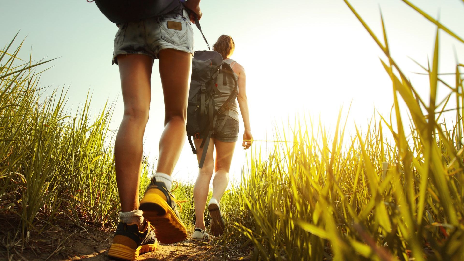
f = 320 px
### how big is the gray backpack located at (x=205, y=97) lengthwise
Reply in plain English.
Somewhere around 85 centimeters.

### Determine the length of the white sneaker located at (x=215, y=218). Reply in plain English.
24 centimeters.

### As seen in the photo, which lies farther from the camera: the white sneaker located at (x=215, y=218) or the hiking shoe located at (x=163, y=213)? Reply in plain English.
The white sneaker is farther.

### Could a parallel gripper set to 21 centimeters close around the woman hiking located at (x=221, y=146)? Return a boolean.
false

### Quick check: width of the white sneaker located at (x=215, y=218)? Reply in plain English.
Probably around 8 centimeters.

### What's the real length of the woman hiking located at (x=221, y=146), longest dimension? Reply in plain English.
Approximately 152 centimeters.

### Taking depth into account, what's the distance between the woman hiking located at (x=221, y=146) and the hiking shoe located at (x=163, y=213)? Reply in plain English.
I'd say 127 centimeters.

